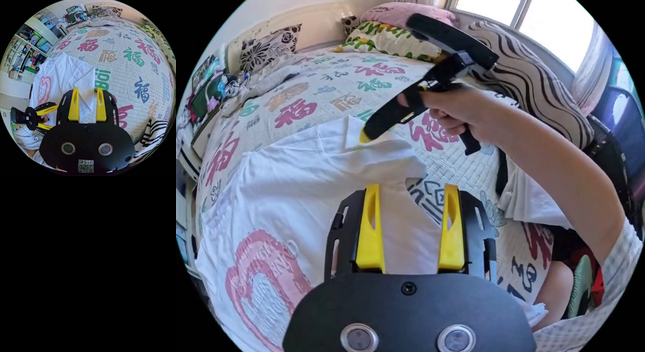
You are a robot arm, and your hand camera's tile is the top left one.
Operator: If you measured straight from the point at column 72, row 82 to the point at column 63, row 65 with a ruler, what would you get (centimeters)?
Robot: I'd say 14.4 cm.
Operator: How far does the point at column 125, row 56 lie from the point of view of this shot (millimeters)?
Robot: Depth: 156 mm.
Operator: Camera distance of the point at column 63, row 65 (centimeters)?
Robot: It's about 26.8 cm away.
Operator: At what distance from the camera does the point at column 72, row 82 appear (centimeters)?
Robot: It's 22.0 cm away.
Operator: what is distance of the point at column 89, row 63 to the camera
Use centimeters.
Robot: 20.9 cm from the camera.
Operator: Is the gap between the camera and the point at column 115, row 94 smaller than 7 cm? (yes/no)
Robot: No.
